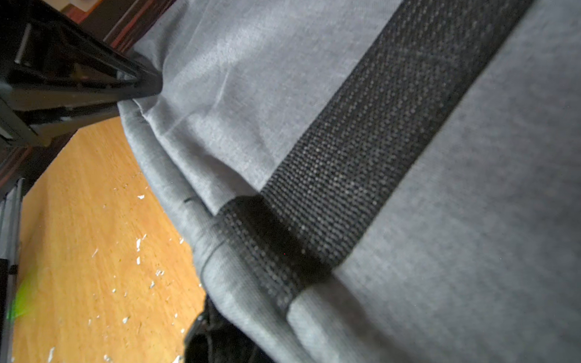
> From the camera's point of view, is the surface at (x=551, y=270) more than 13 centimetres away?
no
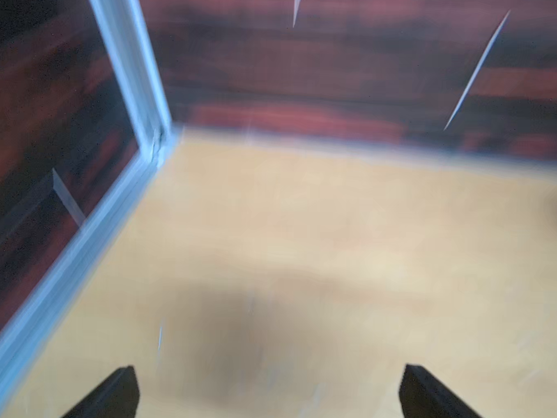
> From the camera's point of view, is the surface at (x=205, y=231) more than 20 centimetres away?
yes
